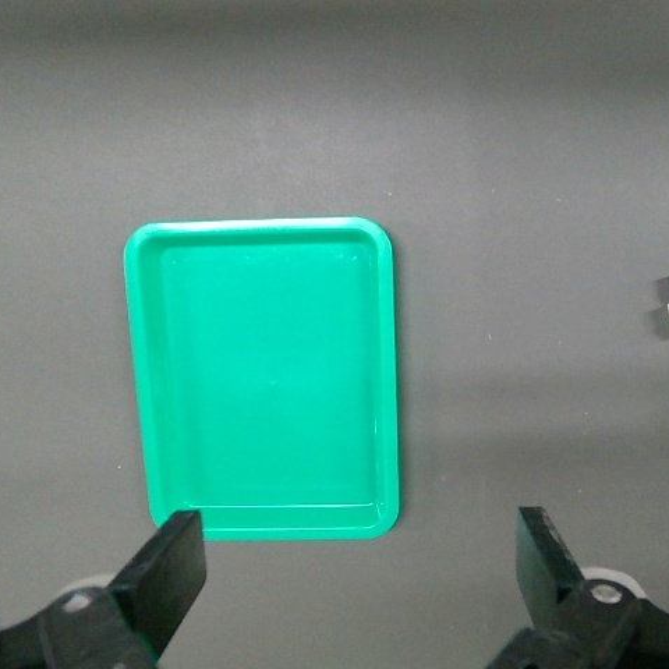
Tell me the sideways distance I'd have to cover to line up with the green tray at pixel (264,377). [centimeters] Use signs: + is left.

12.9

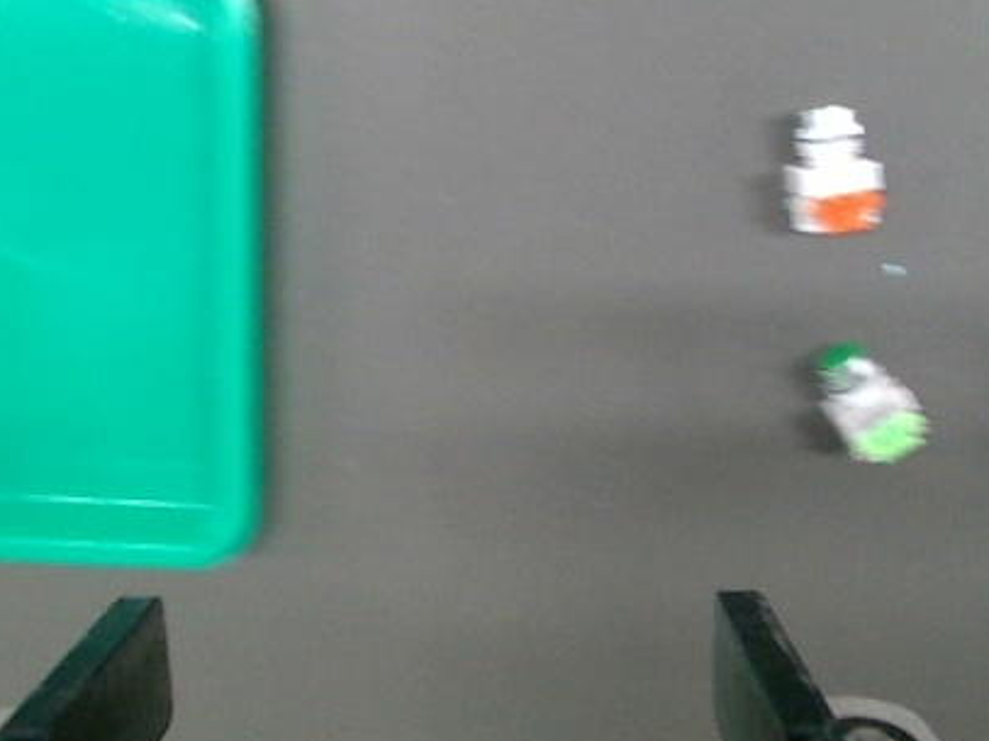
Tell me the sideways distance I'd have to cover to line up with the green tray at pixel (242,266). [centimeters] Positive means left.

12.3

